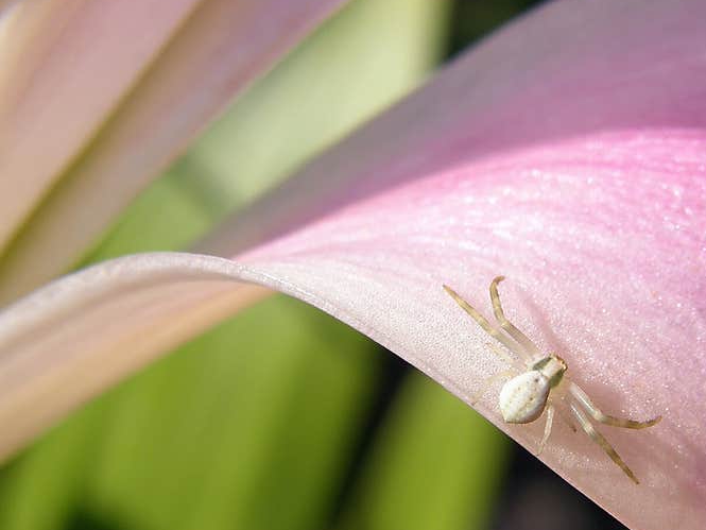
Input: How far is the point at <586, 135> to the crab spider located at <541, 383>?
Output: The distance is about 1.2 cm.
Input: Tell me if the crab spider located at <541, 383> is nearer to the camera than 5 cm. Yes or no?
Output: no
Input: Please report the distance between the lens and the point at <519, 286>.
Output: About 7.5 cm from the camera.
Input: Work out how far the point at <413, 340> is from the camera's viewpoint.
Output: 7.1 cm from the camera.
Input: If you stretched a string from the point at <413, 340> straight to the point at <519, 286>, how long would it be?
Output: About 0.7 cm, straight-line.
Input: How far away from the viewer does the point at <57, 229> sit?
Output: It's about 8.9 cm away.
